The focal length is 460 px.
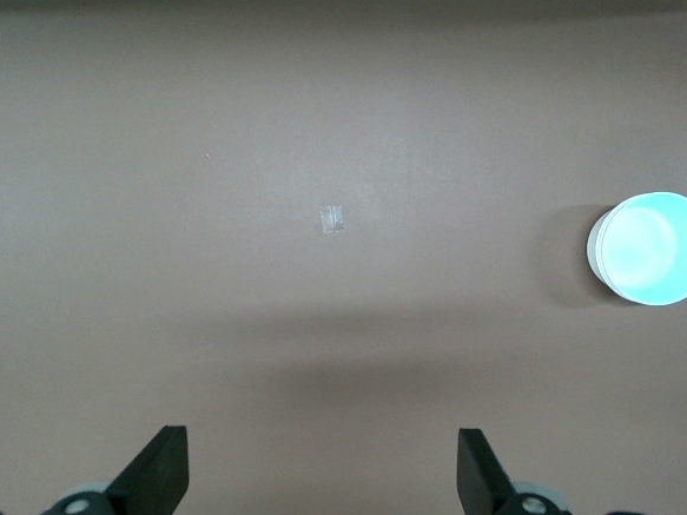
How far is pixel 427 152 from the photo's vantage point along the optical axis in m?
0.53

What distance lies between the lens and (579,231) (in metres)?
0.52

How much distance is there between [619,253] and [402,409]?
30.6 centimetres

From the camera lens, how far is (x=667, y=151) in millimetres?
516

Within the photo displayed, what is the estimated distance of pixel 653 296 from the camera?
0.49m

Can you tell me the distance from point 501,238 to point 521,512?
45.5 cm

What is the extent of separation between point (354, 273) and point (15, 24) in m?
0.48

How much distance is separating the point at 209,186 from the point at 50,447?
0.37m

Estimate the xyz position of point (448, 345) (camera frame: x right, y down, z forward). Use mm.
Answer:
(123, 103, 529)

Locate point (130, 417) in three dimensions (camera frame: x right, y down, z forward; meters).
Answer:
(-0.254, 0.191, 0.543)

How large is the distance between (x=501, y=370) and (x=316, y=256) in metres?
0.25

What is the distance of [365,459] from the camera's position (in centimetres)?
53.5

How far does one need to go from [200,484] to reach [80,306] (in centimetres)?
25.5

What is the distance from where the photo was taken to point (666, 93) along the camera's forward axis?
1.687 ft

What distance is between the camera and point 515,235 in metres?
0.52

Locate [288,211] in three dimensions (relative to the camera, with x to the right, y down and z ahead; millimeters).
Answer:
(-64, -53, 531)

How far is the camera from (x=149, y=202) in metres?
0.54

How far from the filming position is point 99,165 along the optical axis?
53.6cm
